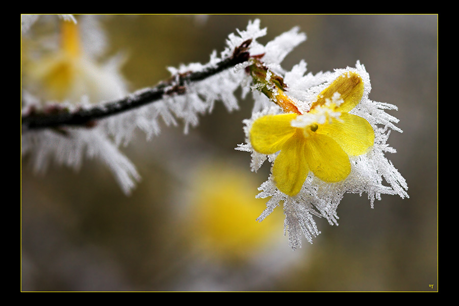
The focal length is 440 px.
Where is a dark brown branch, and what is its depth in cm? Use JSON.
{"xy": [131, 99], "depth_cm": 8.6}
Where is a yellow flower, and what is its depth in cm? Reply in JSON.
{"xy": [316, 137], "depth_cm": 7.1}
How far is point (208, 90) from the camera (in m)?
0.089
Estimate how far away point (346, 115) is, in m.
0.071
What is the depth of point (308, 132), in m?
0.070
